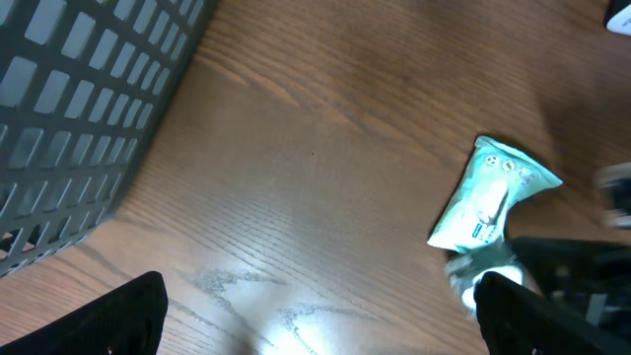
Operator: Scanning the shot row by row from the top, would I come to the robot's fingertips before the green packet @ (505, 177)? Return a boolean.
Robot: False.
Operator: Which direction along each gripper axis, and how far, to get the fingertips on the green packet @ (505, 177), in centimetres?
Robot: It's 18.2 cm right, 6.3 cm down and 20.7 cm forward in the gripper's frame.
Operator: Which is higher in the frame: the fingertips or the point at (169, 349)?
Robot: In the frame, the fingertips appear higher than the point at (169, 349).
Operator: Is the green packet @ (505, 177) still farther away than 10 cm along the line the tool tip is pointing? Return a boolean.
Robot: true
